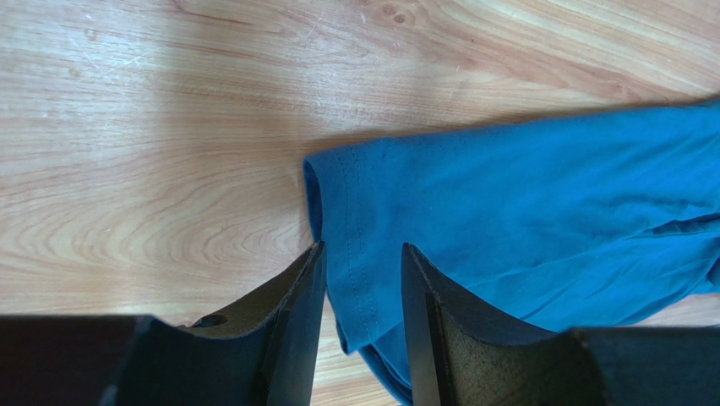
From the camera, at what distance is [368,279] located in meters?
0.18

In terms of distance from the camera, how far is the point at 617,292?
0.990 ft

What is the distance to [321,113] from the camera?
14.4cm

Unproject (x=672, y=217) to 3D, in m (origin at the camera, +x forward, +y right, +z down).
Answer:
(0.271, 0.230, 0.009)

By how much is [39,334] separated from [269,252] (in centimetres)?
13.9

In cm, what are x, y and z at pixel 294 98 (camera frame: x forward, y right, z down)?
(13.7, -2.7, -4.1)

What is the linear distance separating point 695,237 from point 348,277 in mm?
317

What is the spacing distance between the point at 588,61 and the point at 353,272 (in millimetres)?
158

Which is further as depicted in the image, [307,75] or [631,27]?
[631,27]

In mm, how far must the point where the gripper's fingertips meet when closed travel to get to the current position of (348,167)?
37

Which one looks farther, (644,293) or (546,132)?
(644,293)

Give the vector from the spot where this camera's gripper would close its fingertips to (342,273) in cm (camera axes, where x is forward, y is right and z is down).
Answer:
(2.4, -1.0, 1.4)

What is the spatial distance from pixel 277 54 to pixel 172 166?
0.183 ft

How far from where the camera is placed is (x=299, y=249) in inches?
6.90

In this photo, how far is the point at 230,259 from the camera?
16.4 cm

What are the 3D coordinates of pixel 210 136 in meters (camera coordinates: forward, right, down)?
(0.133, -0.057, -0.026)

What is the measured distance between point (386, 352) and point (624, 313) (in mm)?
254

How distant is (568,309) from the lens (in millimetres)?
286

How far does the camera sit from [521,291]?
0.819ft

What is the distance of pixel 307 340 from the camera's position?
99 mm

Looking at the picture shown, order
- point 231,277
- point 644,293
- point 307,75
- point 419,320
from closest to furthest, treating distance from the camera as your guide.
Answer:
point 419,320 < point 307,75 < point 231,277 < point 644,293

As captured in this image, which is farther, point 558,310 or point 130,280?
point 558,310

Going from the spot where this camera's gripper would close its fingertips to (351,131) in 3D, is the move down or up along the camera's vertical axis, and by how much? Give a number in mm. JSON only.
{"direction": "up", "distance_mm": 50}

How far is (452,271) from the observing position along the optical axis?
21.1 centimetres

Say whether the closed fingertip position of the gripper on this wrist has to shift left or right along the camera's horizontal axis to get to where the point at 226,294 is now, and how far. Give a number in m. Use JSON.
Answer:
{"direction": "left", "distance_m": 0.066}

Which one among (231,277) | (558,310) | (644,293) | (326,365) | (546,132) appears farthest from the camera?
(644,293)

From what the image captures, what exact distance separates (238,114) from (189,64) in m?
0.02
